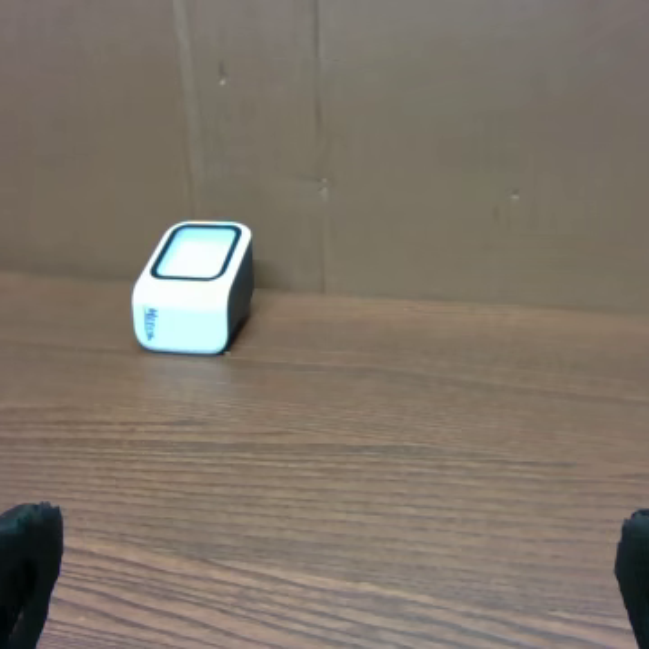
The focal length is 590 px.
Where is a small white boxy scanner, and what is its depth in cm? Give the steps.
Location: (195, 282)
Edges: (134, 288), (253, 288)
Span in pixels = 253 - 134 = 119 px
Actual span ≈ 11.1 cm
Depth = focal length × actual span / span in pixels = 590 × 11.1 / 119 = 55.0 cm
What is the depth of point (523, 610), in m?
0.28
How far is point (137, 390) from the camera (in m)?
0.48
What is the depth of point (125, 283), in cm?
69.3
